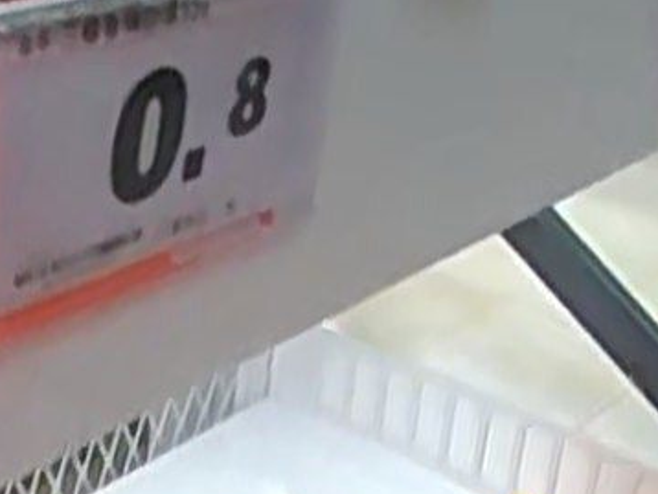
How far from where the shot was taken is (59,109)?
0.26 meters

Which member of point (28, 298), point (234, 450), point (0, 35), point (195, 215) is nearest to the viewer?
point (0, 35)

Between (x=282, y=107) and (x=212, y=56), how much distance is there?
0.093 feet

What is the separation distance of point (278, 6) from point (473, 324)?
856 millimetres

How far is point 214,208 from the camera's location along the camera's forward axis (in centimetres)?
29.9

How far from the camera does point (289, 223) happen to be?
0.32 meters

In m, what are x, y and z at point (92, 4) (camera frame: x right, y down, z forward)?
(-0.040, -0.041, 0.252)

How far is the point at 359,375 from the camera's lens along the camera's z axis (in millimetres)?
920

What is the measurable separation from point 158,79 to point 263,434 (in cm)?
58.5

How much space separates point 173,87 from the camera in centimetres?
27.5

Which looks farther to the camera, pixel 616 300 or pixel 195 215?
pixel 616 300

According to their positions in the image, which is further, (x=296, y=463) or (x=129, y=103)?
(x=296, y=463)

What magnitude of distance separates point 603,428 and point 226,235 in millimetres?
1001

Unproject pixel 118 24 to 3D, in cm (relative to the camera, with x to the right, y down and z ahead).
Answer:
(-3.6, -3.8, 25.8)

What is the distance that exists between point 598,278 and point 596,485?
0.12 meters

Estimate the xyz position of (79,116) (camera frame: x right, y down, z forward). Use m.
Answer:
(-0.044, -0.023, 0.261)

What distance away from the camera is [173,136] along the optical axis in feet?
0.92

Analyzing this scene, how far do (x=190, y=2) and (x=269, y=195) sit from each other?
5.5 cm

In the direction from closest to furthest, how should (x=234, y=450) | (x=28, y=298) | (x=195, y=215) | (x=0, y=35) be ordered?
(x=0, y=35)
(x=28, y=298)
(x=195, y=215)
(x=234, y=450)

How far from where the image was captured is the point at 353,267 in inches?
13.73

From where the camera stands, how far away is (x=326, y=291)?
34.5 centimetres

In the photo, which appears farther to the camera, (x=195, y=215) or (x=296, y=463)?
(x=296, y=463)

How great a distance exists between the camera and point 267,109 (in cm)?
30.2
